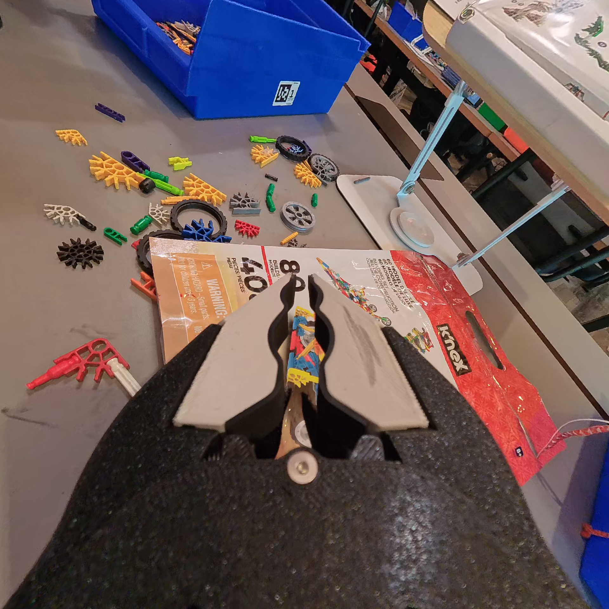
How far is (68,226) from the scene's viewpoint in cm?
17.4

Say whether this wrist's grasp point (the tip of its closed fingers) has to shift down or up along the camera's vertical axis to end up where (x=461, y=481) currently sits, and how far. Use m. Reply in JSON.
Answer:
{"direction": "down", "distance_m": 0.051}

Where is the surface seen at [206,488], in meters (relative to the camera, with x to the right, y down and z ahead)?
(-0.018, 0.035, 0.048)

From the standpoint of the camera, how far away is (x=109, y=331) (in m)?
0.154

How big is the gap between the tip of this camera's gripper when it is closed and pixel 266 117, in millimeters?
320

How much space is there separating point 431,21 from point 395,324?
1.005ft

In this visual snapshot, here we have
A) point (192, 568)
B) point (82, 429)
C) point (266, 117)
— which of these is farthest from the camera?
point (266, 117)

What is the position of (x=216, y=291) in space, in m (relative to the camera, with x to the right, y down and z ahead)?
(-0.062, -0.009, 0.179)

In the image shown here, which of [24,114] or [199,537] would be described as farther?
[24,114]

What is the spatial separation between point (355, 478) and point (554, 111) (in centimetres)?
28.9

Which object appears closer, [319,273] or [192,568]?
[192,568]

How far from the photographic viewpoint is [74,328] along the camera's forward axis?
147 millimetres

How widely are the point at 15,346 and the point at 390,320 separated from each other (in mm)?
264

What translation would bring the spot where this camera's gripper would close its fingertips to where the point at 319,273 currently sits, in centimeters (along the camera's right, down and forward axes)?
(1.3, -1.4, 9.0)

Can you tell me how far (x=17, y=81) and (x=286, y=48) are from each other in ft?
0.823

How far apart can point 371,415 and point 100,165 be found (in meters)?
0.264

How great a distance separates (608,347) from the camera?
2.341 metres

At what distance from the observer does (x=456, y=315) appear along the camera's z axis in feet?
0.972

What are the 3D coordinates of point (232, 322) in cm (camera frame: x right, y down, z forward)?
(-2.7, 0.7, 9.7)

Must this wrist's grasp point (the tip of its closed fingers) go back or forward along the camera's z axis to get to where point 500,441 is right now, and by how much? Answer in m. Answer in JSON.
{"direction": "forward", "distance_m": 0.085}

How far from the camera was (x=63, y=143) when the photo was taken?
0.202 metres

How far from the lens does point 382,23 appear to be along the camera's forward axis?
165.5 centimetres

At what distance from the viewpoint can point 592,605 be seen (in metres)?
0.198

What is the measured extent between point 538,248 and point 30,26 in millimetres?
1543

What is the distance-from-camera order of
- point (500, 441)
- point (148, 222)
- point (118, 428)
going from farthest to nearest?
point (500, 441), point (148, 222), point (118, 428)

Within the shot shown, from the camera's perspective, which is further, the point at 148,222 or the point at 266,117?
the point at 266,117

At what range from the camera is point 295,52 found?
0.298 metres
